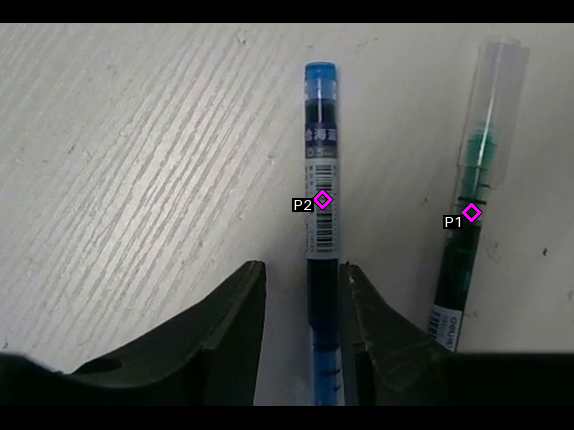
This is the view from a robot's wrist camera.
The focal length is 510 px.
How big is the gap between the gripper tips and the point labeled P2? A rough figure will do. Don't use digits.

two centimetres

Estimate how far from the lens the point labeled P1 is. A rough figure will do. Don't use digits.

fifteen centimetres

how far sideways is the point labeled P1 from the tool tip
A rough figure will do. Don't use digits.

five centimetres right

